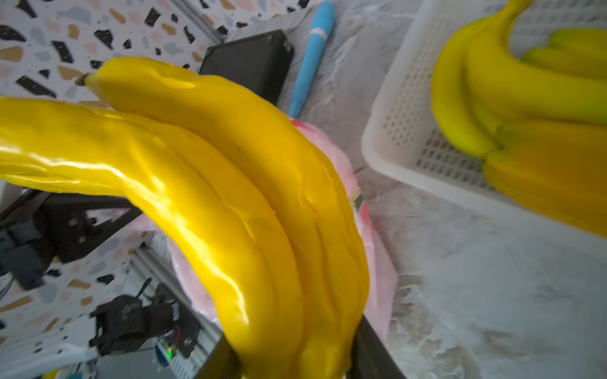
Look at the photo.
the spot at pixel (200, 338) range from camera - 17.9 inches
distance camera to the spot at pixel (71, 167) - 2.2 inches
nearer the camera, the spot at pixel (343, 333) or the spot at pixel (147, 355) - the spot at pixel (343, 333)
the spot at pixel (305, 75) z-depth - 17.1 inches
